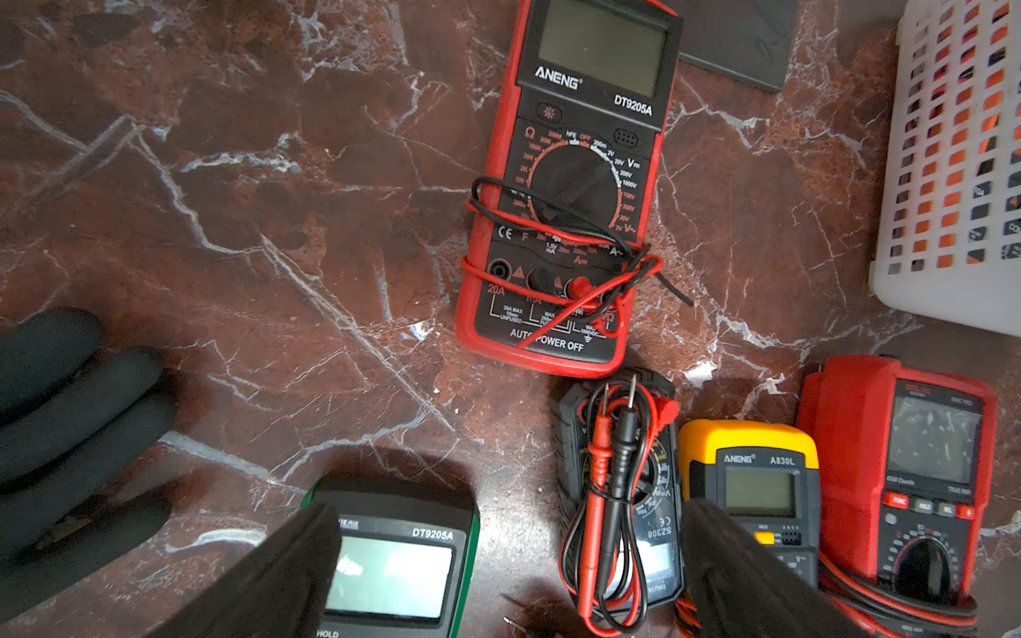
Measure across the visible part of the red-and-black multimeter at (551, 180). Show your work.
Actual size ≈ 8.4 cm
Edge pixels: (487, 173), (653, 192)
Apparent size = √((653 - 487)² + (192 - 173)²) = 167 px
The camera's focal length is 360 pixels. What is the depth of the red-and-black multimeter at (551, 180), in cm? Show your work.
Depth = focal length · actual size / apparent size = 360 · 8.4 / 167 = 18.1 cm
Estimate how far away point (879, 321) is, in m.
0.244
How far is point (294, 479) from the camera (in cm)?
18.9
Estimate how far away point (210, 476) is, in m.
0.183
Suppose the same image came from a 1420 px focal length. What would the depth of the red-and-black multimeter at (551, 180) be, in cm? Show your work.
Depth = focal length · actual size / apparent size = 1420 · 8.4 / 167 = 71.4 cm
